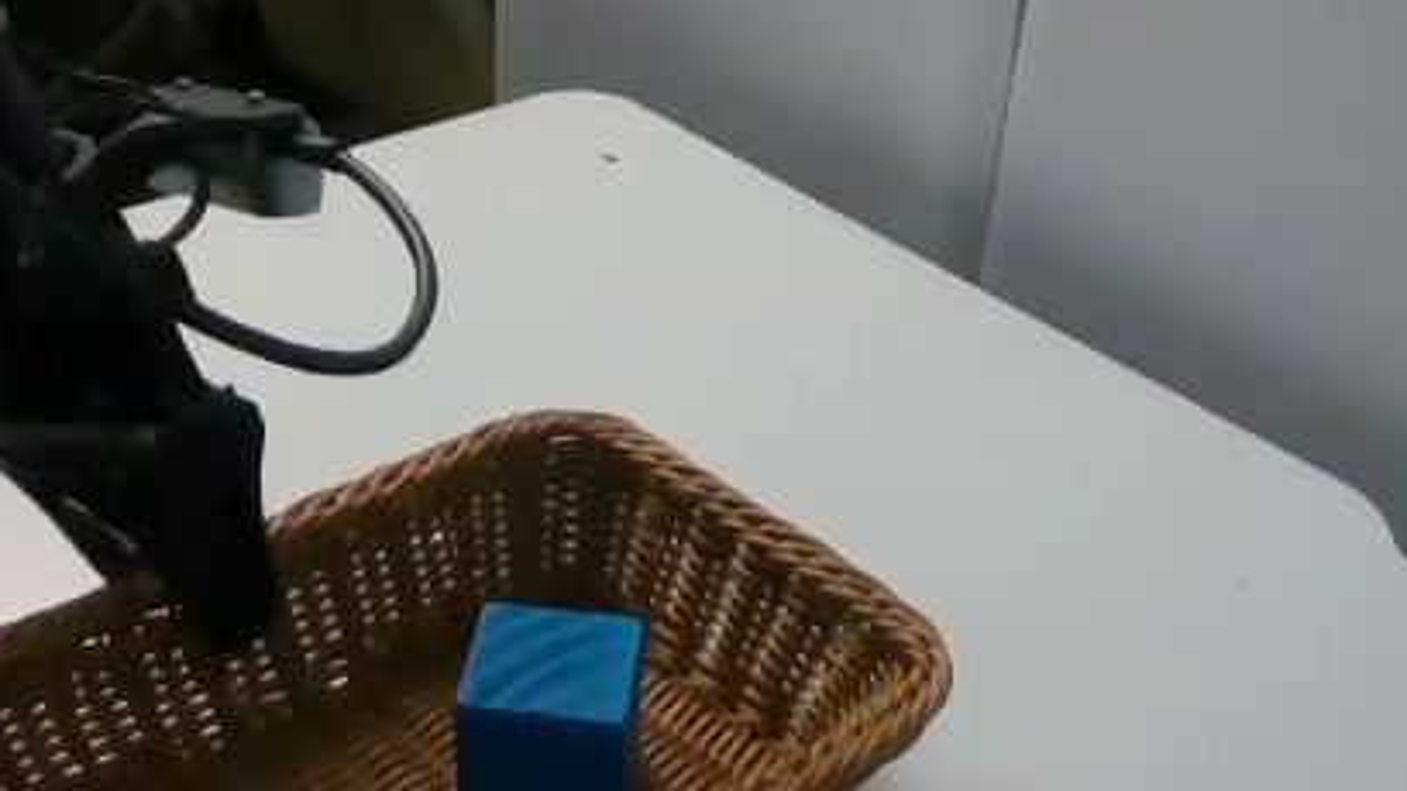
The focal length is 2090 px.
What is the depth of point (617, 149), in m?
1.06
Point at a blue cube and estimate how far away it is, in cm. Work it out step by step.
Position in the image: (552, 675)
Edge pixels: (454, 720), (633, 736)
Apparent size = sqrt((633 - 454)^2 + (736 - 720)^2) = 180 px
Real size ≈ 5.2 cm
Depth = focal length * real size / apparent size = 2090 * 5.2 / 180 = 60.4 cm
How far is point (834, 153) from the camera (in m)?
1.08
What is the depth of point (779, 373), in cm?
88.9
